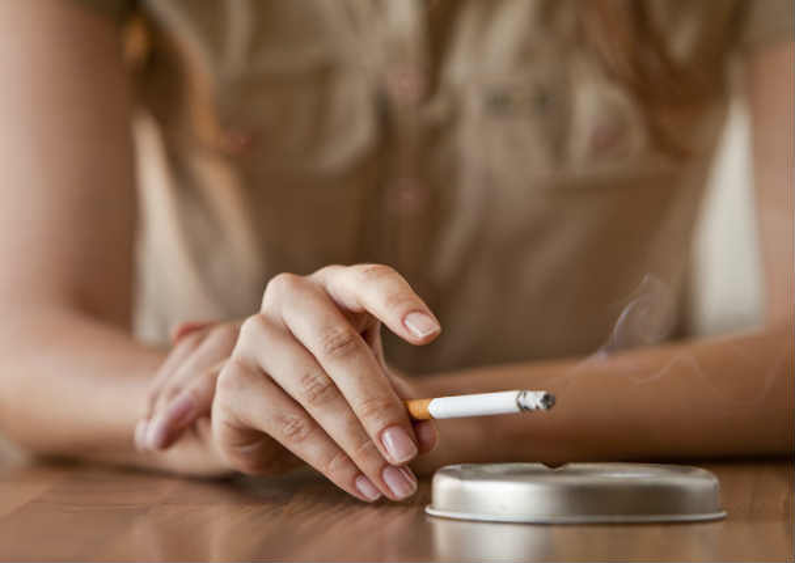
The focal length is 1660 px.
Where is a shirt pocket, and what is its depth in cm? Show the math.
Pixel: (550, 128)
Endpoints: (461, 131), (645, 128)
Size in the image = √((645 − 461)² + (131 − 128)²) = 184 px
True size ≈ 13.0 cm
Distance = focal length × true size ÷ size in the image = 1660 × 13.0 ÷ 184 = 117.3 cm
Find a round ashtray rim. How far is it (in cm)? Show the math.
Pixel: (578, 517)
Endpoints: (426, 512), (724, 517)
Size in the image = √((724 − 426)² + (517 − 512)²) = 298 px
True size ≈ 11.0 cm
Distance = focal length × true size ÷ size in the image = 1660 × 11.0 ÷ 298 = 61.3 cm
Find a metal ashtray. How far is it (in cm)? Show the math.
Pixel: (575, 492)
Endpoints: (434, 492), (719, 495)
Size in the image = √((719 − 434)² + (495 − 492)²) = 285 px
True size ≈ 10.4 cm
Distance = focal length × true size ÷ size in the image = 1660 × 10.4 ÷ 285 = 60.6 cm
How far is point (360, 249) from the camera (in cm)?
112.7
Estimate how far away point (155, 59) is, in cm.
117.2
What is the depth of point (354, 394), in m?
0.662
